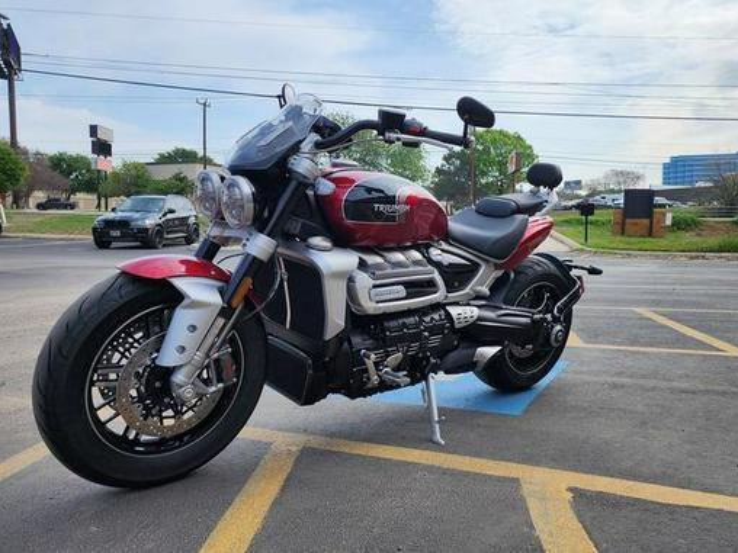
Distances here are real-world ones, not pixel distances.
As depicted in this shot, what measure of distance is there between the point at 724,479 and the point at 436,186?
2.42 metres

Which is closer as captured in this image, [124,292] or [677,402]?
[124,292]

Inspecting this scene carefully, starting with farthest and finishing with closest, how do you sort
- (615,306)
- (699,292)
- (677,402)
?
1. (699,292)
2. (615,306)
3. (677,402)

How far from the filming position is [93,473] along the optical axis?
9.12ft

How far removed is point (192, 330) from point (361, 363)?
0.85 m

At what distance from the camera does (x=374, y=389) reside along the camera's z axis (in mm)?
3424

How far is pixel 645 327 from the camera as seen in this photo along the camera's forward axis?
281 inches

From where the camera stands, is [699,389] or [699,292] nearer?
[699,389]

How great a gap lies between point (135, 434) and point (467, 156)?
2263 mm

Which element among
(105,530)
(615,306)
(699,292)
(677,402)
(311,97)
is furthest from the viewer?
(699,292)

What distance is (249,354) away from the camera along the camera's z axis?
3.12 metres

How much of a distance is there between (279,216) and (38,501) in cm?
158

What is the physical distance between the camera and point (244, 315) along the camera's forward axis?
3.05m

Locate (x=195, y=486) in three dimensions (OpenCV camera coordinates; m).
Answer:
(-0.78, 0.94, 3.03)

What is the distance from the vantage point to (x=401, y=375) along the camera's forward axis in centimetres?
349

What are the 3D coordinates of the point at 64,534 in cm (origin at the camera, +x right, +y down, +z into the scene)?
(-116, 98, 257)

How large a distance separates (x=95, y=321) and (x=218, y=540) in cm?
99

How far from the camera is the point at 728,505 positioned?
295 centimetres

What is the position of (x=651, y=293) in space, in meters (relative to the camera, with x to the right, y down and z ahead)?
(4.11, 0.25, 10.10)

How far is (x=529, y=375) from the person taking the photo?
4.65 m

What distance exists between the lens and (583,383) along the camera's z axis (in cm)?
488

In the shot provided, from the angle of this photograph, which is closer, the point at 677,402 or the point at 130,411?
the point at 130,411

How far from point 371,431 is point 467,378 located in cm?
139
